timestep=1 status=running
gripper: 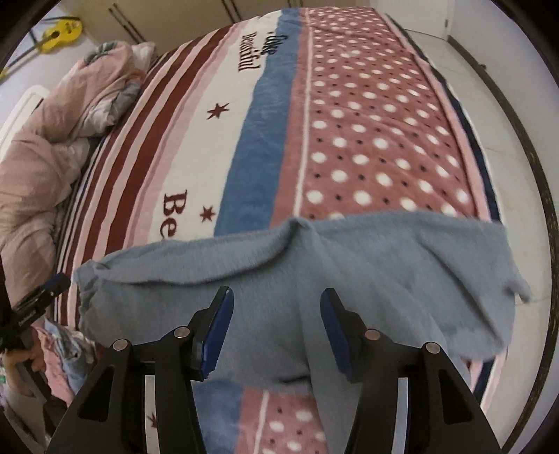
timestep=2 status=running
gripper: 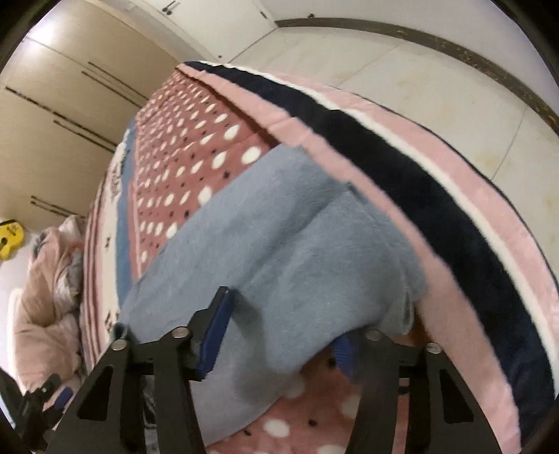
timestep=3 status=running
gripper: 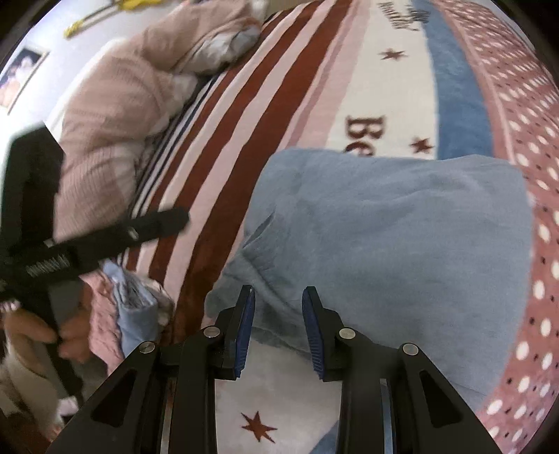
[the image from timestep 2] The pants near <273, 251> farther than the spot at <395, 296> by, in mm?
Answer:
approximately 40 millimetres
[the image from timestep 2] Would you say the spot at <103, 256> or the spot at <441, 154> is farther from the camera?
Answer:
the spot at <103, 256>
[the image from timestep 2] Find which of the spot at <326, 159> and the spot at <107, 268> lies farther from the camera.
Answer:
the spot at <107, 268>
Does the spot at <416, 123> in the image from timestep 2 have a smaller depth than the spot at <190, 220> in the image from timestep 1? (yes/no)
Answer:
yes
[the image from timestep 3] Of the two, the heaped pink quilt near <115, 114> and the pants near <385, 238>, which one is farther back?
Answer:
the heaped pink quilt
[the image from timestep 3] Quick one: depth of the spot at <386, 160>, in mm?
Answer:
approximately 184 millimetres
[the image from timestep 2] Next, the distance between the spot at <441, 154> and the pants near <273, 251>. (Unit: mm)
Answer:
approximately 134 millimetres
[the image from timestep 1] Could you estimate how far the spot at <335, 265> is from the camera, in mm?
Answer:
approximately 215 millimetres
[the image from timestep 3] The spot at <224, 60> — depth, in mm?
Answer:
approximately 482 millimetres
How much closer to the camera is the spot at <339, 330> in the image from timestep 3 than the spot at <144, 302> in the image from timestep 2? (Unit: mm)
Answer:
117 millimetres
